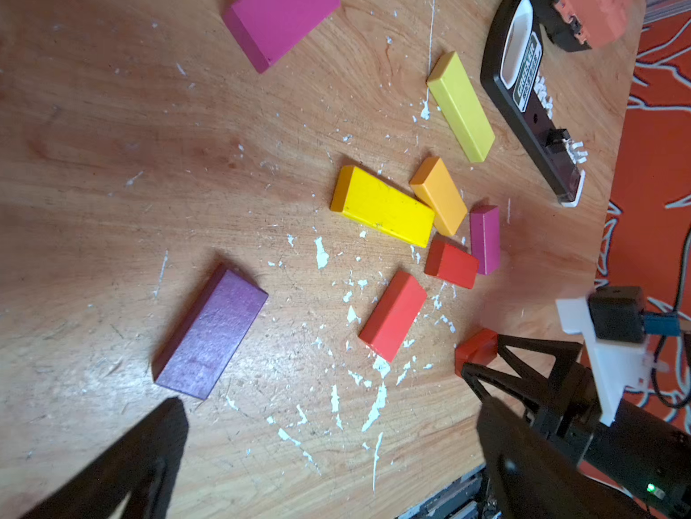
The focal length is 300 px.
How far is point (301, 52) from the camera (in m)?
0.175
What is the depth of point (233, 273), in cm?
15.3
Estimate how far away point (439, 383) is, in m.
0.299
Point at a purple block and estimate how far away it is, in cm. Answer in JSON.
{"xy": [212, 331], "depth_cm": 15.0}
